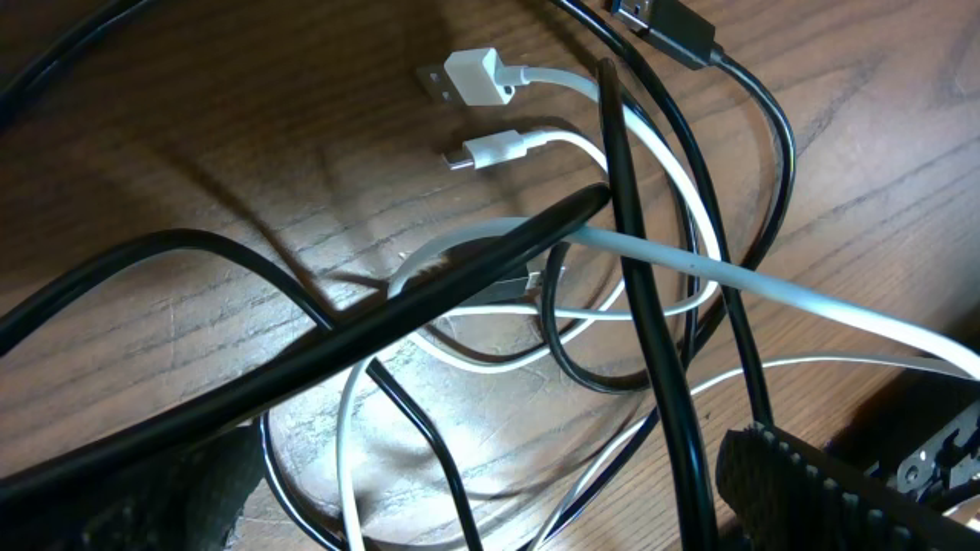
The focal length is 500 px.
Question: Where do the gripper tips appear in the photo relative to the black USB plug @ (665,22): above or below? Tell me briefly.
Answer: In the photo, the gripper tips are below the black USB plug @ (665,22).

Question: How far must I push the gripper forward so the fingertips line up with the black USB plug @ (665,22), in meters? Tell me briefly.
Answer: 0.10 m along the approach axis.

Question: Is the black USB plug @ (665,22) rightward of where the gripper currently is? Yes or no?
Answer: Yes.

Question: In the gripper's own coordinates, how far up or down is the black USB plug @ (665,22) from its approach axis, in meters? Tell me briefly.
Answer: Should be 0.08 m up.

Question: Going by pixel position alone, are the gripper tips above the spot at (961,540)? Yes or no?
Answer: Yes.

